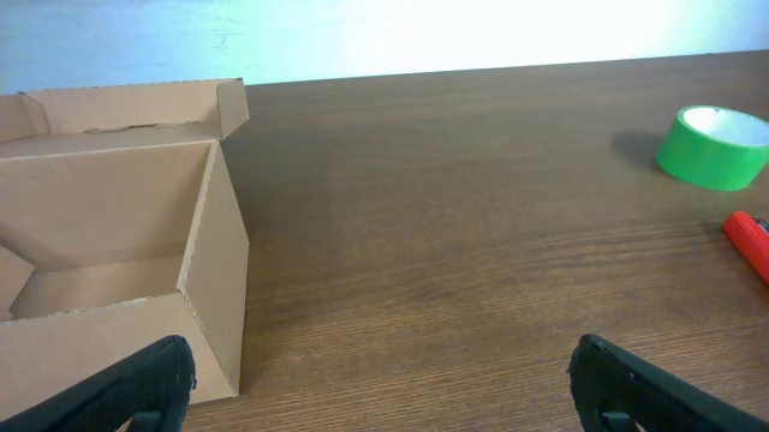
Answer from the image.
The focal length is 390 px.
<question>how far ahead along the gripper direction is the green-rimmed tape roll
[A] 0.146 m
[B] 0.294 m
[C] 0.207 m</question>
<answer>B</answer>
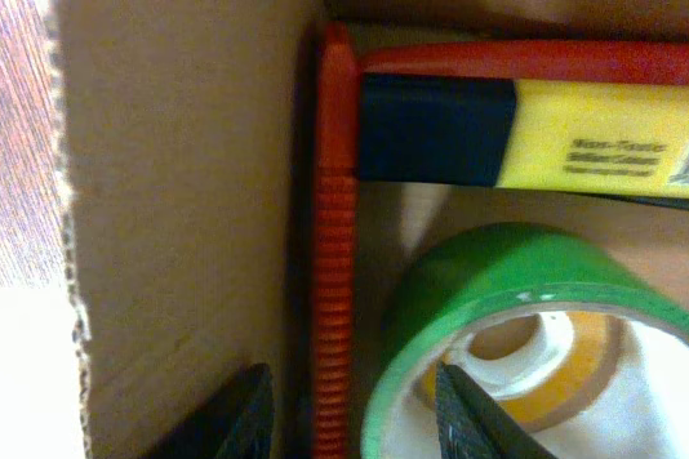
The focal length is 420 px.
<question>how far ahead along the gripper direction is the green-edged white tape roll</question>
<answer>0.013 m.</answer>
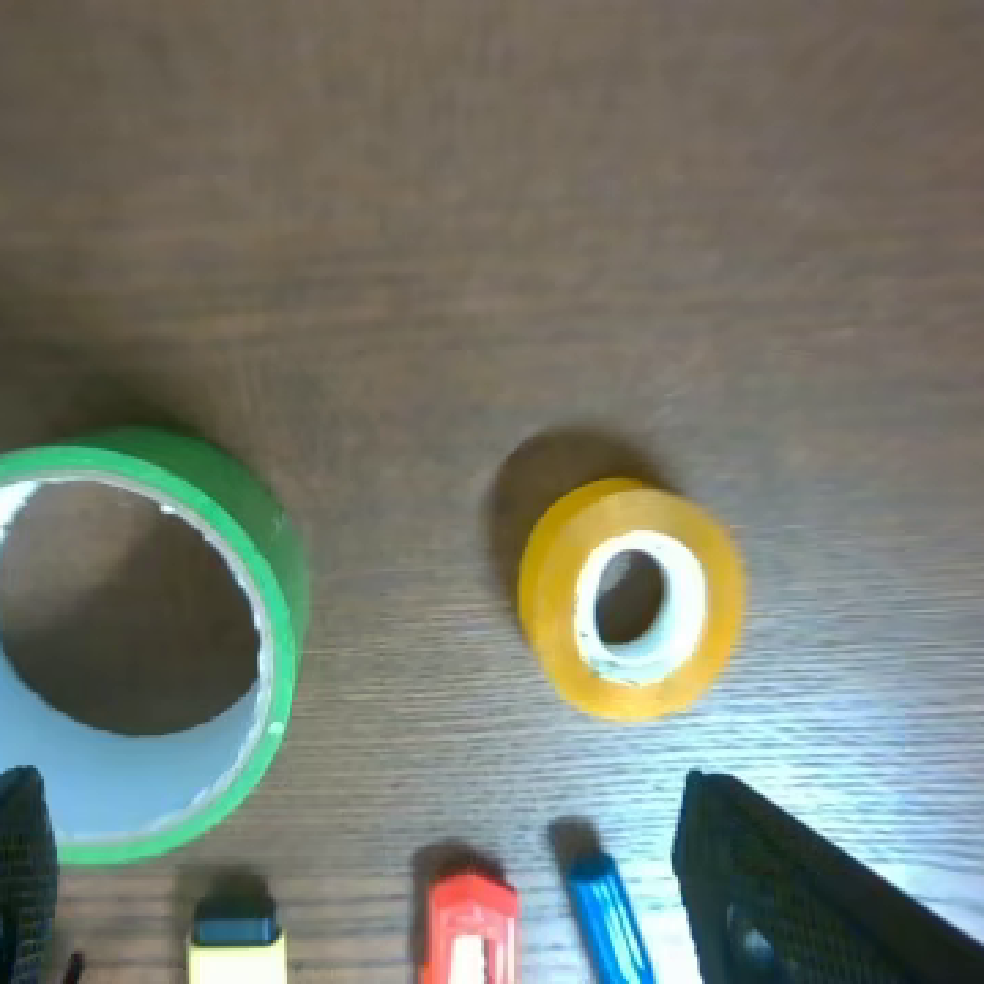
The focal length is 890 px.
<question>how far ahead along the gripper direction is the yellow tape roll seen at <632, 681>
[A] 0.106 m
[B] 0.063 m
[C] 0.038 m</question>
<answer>A</answer>
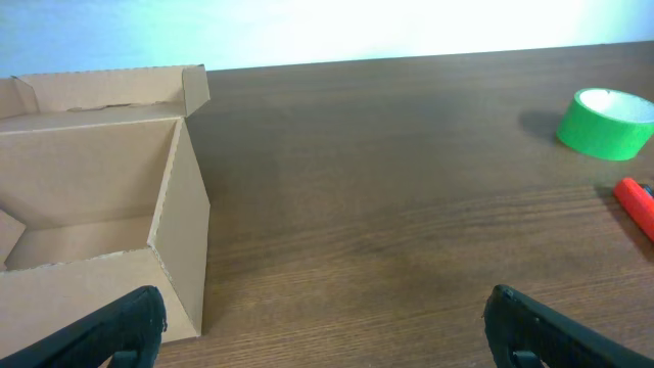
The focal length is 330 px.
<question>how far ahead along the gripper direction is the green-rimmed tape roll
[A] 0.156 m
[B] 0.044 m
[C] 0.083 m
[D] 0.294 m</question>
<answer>D</answer>
